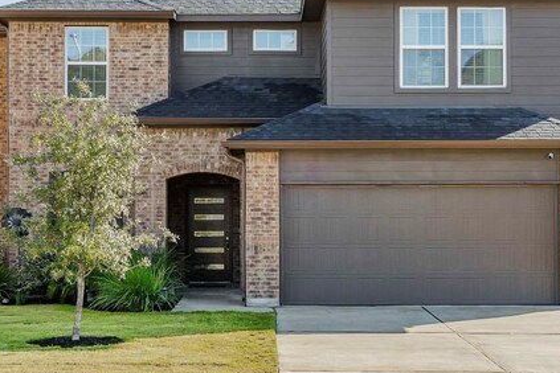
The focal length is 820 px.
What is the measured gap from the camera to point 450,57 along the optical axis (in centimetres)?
1534

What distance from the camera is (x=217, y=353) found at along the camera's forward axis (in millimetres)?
9864

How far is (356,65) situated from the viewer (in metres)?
15.3

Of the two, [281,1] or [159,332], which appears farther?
[281,1]

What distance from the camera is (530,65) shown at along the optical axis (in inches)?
606

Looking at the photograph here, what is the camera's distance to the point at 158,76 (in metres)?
16.8

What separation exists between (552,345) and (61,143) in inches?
271

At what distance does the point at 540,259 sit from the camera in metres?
14.4

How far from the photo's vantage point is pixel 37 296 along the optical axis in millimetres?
15649

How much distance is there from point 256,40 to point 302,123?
374cm

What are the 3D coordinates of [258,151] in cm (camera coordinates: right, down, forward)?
(-37, -61, 1438)

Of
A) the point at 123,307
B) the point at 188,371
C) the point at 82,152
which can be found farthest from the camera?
the point at 123,307

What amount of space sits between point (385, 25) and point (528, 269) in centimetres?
513

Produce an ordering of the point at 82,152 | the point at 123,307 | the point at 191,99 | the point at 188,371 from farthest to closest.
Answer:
the point at 191,99, the point at 123,307, the point at 82,152, the point at 188,371

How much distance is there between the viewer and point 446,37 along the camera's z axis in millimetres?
15343

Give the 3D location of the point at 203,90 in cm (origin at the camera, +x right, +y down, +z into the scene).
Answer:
(-160, -200, 1721)

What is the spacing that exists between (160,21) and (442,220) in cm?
702

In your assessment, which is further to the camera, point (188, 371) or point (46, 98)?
point (46, 98)

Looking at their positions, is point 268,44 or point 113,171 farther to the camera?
point 268,44

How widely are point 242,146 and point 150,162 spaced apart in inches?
92.4

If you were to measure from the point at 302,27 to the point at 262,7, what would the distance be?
37.6 inches

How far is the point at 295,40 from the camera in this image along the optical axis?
58.2 ft

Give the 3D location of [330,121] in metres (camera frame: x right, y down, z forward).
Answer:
(0.91, -1.18, 14.84)
